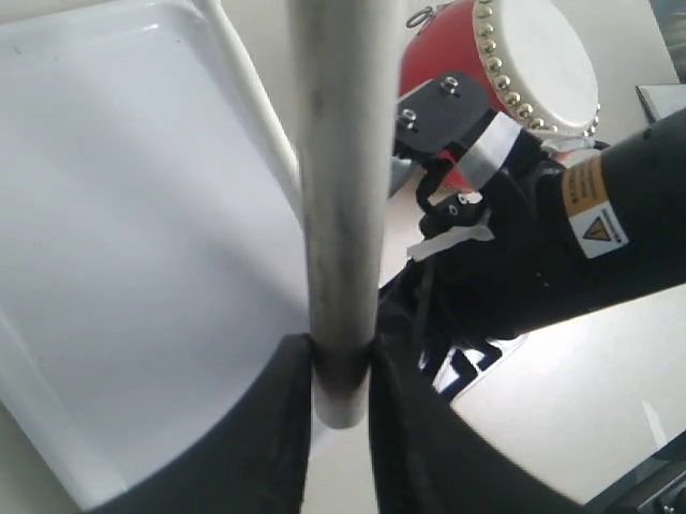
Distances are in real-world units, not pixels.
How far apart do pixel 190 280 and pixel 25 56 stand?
0.450 feet

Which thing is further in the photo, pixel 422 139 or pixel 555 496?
pixel 422 139

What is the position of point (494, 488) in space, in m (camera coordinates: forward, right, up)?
(0.064, 0.018, -0.031)

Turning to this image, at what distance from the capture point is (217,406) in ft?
0.875

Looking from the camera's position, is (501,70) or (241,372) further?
(501,70)

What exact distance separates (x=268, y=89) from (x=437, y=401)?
29.4cm

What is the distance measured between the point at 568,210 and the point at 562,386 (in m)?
0.287

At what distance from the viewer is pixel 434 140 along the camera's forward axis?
0.208 metres

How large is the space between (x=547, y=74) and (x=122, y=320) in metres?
0.285

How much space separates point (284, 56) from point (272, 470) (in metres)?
0.336

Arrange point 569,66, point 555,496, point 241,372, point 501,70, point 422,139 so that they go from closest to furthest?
point 555,496
point 422,139
point 241,372
point 501,70
point 569,66

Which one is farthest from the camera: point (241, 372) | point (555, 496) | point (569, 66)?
point (569, 66)

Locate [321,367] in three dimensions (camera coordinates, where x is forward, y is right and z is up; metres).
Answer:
(0.113, -0.004, -0.029)

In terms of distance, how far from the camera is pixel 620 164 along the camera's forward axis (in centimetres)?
17.8

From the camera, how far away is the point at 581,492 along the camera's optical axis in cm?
40.1

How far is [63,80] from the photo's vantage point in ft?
0.894

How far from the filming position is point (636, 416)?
1.541ft

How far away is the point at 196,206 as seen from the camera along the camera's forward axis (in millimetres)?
293

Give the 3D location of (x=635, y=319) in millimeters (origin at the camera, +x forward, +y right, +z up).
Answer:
(517, 285, -84)

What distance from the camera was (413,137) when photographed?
207mm

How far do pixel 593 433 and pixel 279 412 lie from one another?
0.428m

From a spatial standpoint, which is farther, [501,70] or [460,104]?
[501,70]

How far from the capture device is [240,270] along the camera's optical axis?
296 mm
